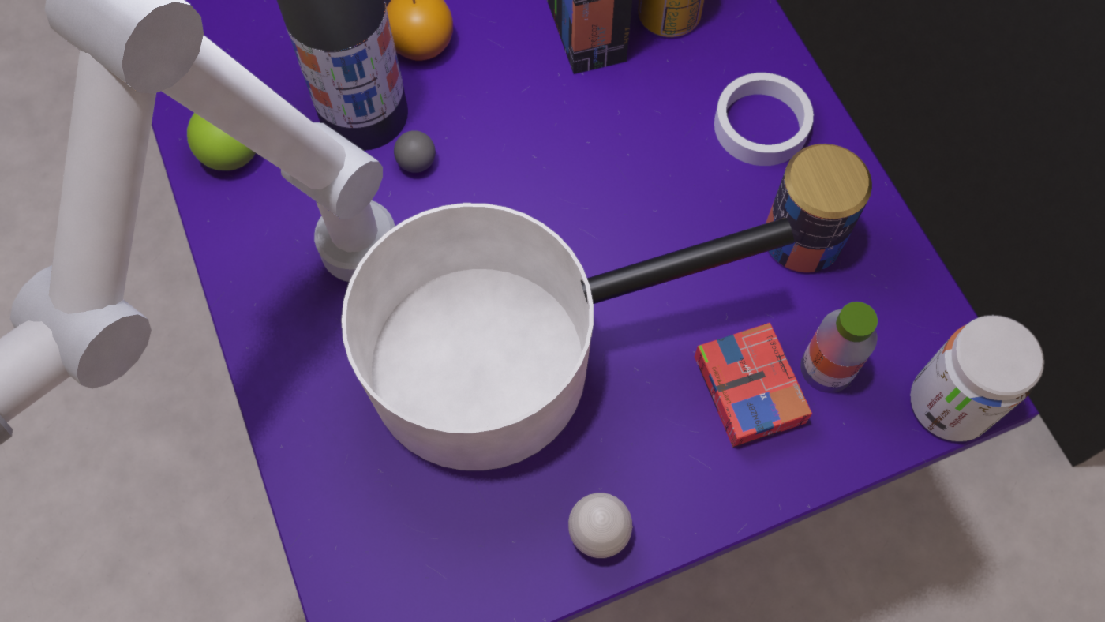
1. Estimate the bottle at pixel [840, 347]'s real width, not how big it looks in the image. [inches] Just the number.
1.8
2. How far should the jaws open to grab the jar at pixel [976, 378], in inches? Just the number.
2.8
3. Which one is closer up, the ball at pixel [414, 151] or the jar at pixel [976, 378]?
jar
4. How far back from the lens is the bottle at pixel [840, 347], in inches? Just the number.
34.1
